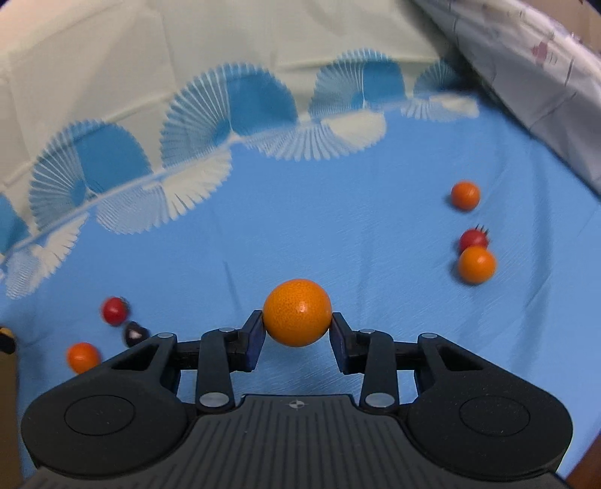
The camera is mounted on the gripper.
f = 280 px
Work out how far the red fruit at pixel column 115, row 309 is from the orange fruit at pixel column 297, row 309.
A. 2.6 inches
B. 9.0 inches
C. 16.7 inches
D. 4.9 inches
B
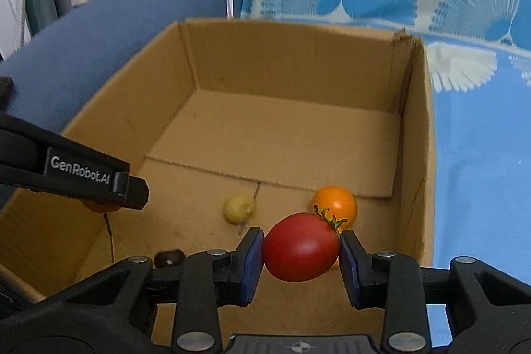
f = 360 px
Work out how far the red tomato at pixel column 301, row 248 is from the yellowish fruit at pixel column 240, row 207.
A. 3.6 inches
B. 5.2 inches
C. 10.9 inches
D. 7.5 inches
D
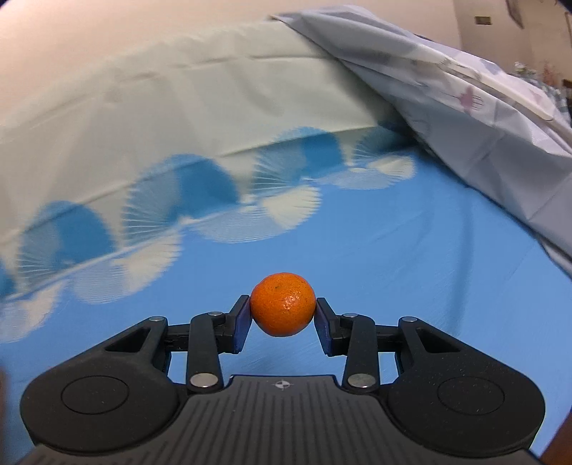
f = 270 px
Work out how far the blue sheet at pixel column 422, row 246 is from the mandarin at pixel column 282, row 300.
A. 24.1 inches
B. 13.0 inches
B
